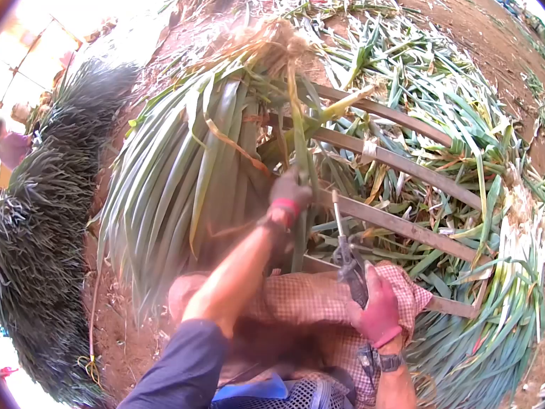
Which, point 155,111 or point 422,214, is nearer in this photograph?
point 155,111

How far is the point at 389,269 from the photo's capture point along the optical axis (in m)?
0.427

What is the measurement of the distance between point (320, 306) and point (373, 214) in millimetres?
272

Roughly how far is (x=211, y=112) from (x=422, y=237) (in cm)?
59.3

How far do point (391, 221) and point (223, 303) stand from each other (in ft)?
1.473

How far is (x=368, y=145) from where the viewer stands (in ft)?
1.743

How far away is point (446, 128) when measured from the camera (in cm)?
53.4

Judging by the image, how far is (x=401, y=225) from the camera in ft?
1.596

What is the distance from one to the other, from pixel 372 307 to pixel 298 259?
211mm

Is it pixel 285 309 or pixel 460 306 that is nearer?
pixel 285 309

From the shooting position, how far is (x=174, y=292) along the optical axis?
34.6 cm

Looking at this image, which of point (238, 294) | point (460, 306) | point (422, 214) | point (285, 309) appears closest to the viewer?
point (238, 294)

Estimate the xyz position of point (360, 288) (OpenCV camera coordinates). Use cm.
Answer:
(16.0, 15.4, 35.2)

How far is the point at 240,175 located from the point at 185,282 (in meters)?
0.245

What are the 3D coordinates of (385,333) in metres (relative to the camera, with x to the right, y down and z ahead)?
(0.187, 0.215, 0.275)

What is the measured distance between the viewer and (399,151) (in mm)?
742

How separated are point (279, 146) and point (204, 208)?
24.5 centimetres

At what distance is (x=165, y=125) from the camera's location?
1.337ft

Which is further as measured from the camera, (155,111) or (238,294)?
(155,111)

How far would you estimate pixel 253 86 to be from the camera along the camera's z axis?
46.3 centimetres

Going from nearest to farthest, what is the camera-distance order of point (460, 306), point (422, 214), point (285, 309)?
1. point (285, 309)
2. point (460, 306)
3. point (422, 214)

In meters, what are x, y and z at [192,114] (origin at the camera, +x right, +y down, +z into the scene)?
(-0.165, -0.185, 0.395)

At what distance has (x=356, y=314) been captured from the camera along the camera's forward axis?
1.022 feet
